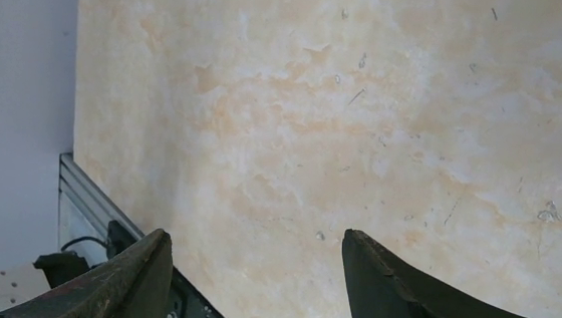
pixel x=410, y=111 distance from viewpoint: 29.7 cm
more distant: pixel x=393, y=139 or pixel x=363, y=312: pixel x=393, y=139
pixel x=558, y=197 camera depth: 24.2 cm
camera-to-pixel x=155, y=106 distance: 52.3 cm
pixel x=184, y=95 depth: 47.8 cm
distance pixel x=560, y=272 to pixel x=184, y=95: 37.8 cm
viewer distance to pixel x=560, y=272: 24.5 cm
